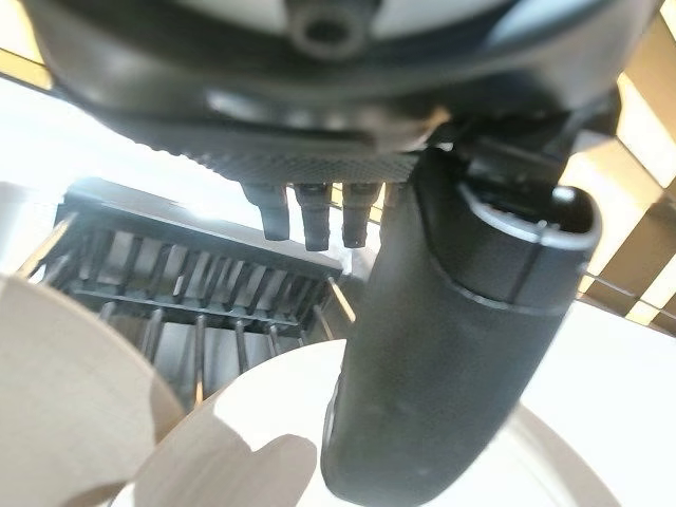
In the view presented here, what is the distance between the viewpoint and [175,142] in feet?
0.197

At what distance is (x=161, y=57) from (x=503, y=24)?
0.046 m

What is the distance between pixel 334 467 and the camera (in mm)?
93

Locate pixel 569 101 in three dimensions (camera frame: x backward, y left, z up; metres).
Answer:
(-0.052, -0.035, 0.027)

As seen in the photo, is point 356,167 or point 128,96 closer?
point 128,96

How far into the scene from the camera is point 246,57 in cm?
4.4

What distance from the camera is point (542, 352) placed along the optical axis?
2.48 inches

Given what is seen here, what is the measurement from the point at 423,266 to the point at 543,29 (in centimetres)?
3.8

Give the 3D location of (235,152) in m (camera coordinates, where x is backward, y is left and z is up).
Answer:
(-0.064, 0.023, 0.023)

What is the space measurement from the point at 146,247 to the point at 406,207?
0.313 meters

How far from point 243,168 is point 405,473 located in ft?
0.282

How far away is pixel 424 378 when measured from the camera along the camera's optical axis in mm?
66

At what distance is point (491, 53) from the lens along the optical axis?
0.044 meters

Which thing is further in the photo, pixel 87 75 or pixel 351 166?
pixel 351 166

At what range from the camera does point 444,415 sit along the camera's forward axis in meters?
0.070

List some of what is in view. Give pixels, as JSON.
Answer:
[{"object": "plate", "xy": [263, 445]}]

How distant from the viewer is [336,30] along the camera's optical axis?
42mm
